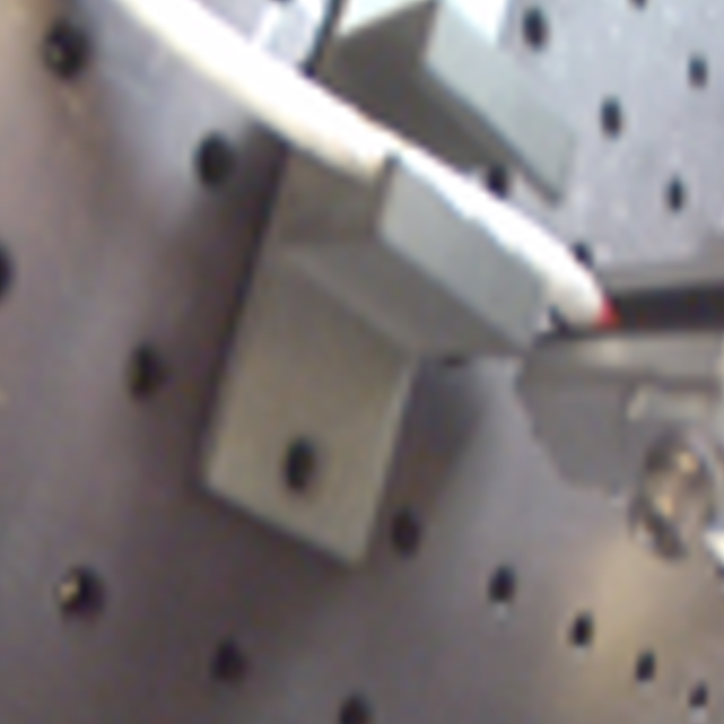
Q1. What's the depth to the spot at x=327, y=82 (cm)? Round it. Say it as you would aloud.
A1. thirteen centimetres

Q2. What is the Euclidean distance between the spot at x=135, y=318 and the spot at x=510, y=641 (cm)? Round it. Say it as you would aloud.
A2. nine centimetres

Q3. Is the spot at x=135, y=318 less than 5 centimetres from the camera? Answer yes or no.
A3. no

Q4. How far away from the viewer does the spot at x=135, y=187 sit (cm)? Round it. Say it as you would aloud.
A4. twelve centimetres

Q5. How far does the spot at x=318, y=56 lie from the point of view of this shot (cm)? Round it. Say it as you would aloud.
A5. fourteen centimetres

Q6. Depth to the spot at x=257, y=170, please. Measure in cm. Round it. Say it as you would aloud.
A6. thirteen centimetres

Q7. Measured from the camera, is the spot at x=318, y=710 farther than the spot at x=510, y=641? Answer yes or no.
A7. no

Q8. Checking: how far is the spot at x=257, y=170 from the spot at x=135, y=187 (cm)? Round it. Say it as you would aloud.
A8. two centimetres

